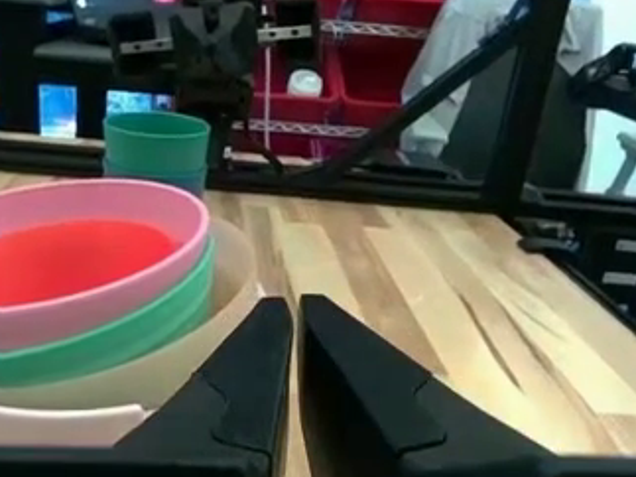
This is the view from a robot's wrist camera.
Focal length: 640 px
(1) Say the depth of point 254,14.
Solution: 54.0cm
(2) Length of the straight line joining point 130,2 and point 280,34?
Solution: 68.1cm
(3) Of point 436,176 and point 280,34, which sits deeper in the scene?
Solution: point 436,176
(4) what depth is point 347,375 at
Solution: 7.6cm
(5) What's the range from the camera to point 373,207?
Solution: 76.6cm
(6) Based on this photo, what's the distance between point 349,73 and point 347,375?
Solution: 206.0cm
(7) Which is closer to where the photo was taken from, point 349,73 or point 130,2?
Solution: point 130,2
